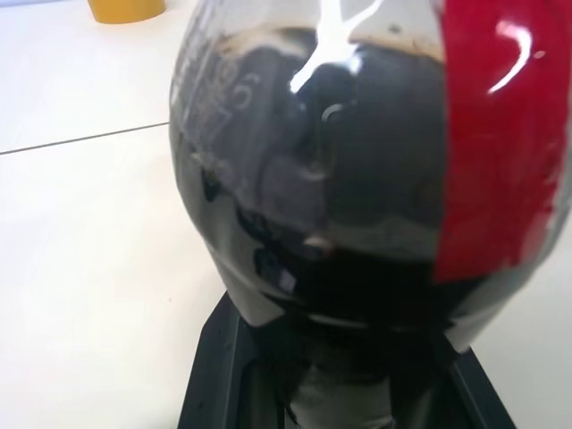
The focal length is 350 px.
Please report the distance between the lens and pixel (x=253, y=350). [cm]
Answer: 6.6 cm
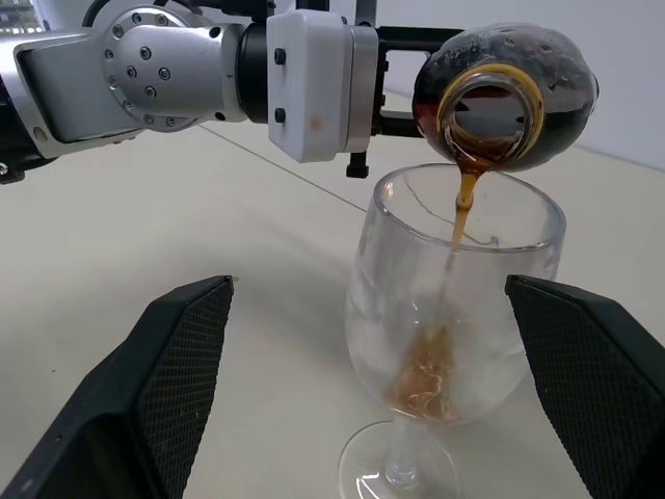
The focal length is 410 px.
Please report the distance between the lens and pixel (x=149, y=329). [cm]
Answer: 6.9 cm
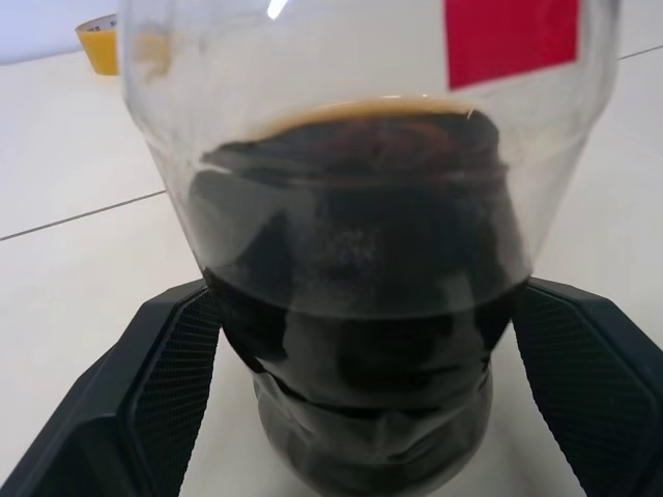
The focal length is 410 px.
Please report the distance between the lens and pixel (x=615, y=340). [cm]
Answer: 6.7 cm
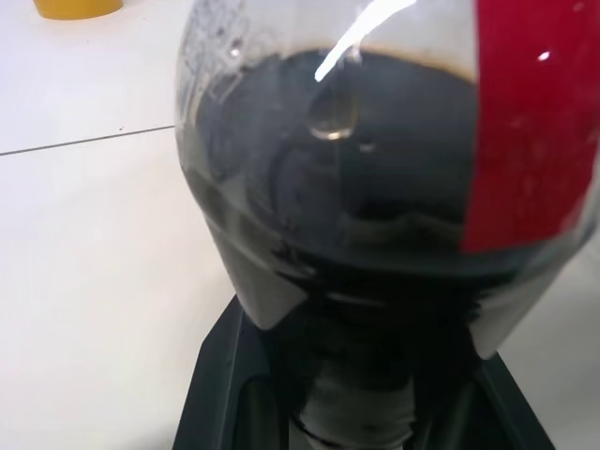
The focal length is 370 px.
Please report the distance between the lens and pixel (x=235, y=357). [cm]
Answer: 6.2 cm
